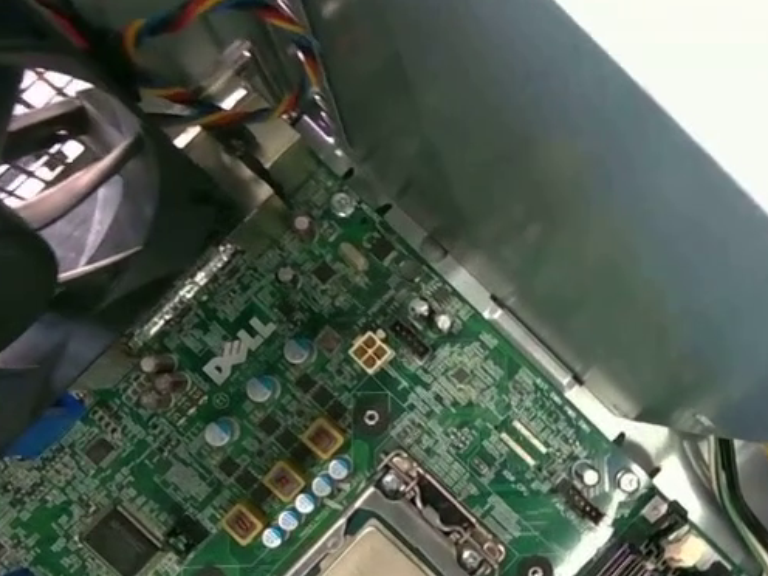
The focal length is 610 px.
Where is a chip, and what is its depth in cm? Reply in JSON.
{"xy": [123, 544], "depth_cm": 19.3}
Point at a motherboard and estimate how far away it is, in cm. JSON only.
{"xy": [316, 454], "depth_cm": 19.8}
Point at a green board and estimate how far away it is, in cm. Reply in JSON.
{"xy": [471, 408], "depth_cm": 20.5}
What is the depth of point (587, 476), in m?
0.21
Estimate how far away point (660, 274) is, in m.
0.10
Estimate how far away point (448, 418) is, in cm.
20.4
